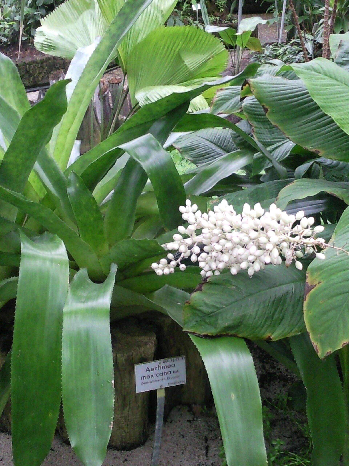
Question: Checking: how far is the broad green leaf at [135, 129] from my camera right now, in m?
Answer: 1.48

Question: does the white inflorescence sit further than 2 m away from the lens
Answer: no

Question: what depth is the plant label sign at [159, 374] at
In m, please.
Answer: 1.40

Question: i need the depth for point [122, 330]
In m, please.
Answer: 1.56

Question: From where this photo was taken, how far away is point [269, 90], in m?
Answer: 1.53

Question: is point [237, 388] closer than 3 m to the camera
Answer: yes

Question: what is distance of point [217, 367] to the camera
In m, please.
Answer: 1.18

